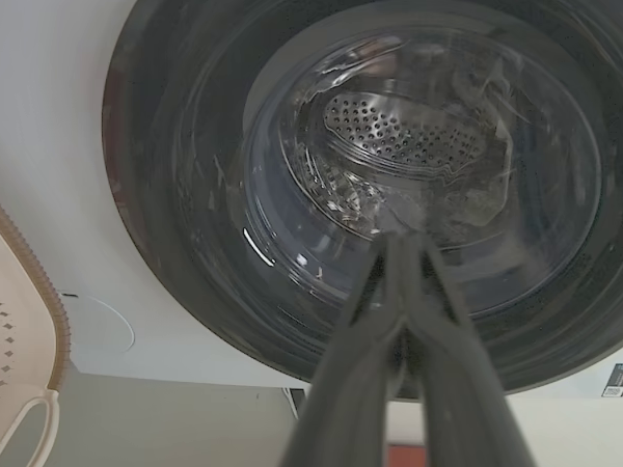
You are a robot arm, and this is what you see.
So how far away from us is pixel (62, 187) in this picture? 512 mm, roughly.
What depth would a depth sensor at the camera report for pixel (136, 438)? Depth: 891 mm.
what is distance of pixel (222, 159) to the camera Maybe 443 mm.
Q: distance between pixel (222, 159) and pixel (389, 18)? Around 185 mm, point to point.
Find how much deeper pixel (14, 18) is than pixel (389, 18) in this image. I'd say 60 mm.
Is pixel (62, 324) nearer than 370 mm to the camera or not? no
